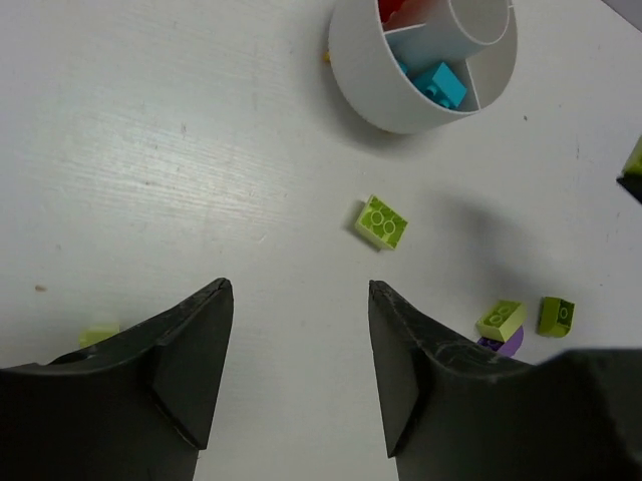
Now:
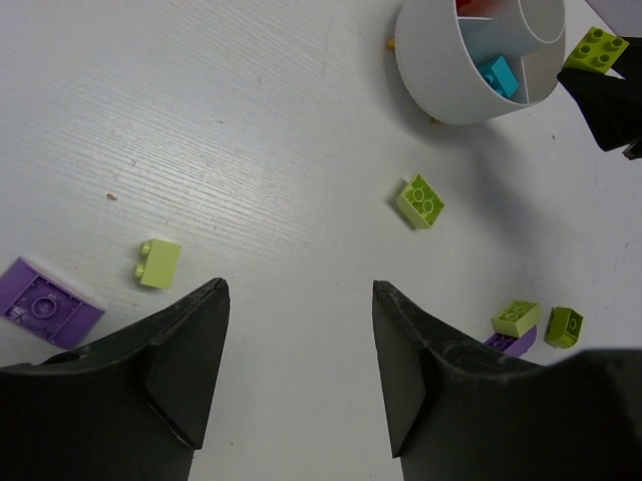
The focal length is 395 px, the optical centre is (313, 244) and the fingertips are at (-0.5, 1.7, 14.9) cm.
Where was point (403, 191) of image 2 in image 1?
[361, 214]
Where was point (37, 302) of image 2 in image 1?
out of view
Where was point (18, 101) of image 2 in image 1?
out of view
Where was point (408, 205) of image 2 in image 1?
[367, 231]
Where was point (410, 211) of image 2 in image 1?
[371, 236]
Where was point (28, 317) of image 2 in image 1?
out of view
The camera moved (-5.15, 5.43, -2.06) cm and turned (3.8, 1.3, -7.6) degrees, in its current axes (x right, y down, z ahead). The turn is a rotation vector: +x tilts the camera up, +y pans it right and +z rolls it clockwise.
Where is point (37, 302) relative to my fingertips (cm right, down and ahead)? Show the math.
In image 1: out of view, so can't triangulate
Estimated depth: about 24.3 cm
Right of the camera: about -17.2 cm
Down from the camera: about 3.6 cm
From the fingertips = (right, down, depth) - fingertips = (-17.2, 3.6, 24.3) - (-0.5, 1.7, 14.9) = (-16.7, 1.9, 9.4) cm
Between the fingers? no
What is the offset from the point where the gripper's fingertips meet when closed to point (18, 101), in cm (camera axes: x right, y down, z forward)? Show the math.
In image 1: out of view, so can't triangulate
Estimated depth: about 25.5 cm
Right of the camera: about -19.3 cm
Down from the camera: about -9.3 cm
From the fingertips = (right, down, depth) - fingertips = (-19.3, -9.3, 25.5) - (-0.5, 1.7, 14.9) = (-18.8, -11.0, 10.6) cm
Between the fingers? no
